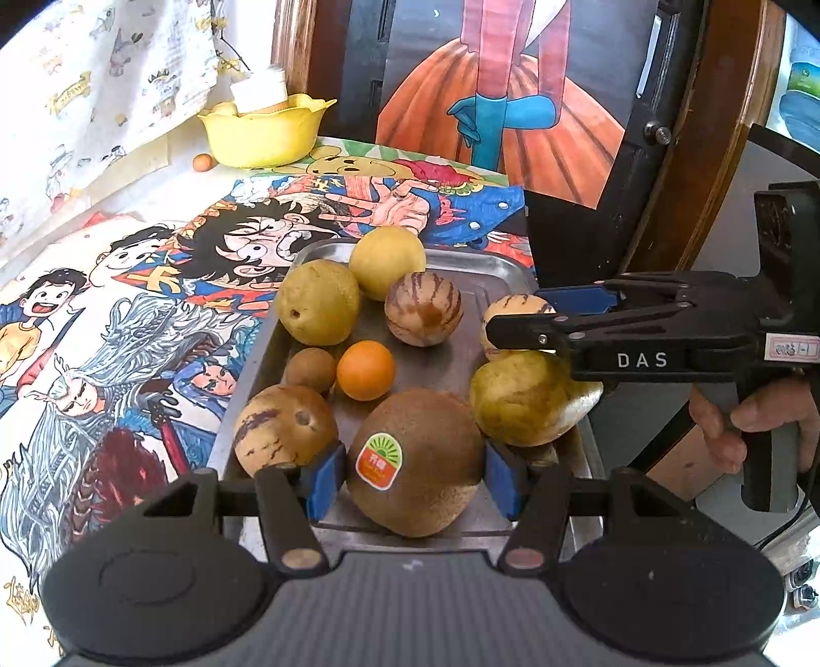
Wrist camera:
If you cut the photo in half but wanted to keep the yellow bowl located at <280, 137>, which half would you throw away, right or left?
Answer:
right
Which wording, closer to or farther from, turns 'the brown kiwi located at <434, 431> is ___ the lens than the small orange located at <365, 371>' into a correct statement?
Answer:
closer to
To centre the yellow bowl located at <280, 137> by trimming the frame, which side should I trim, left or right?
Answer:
right
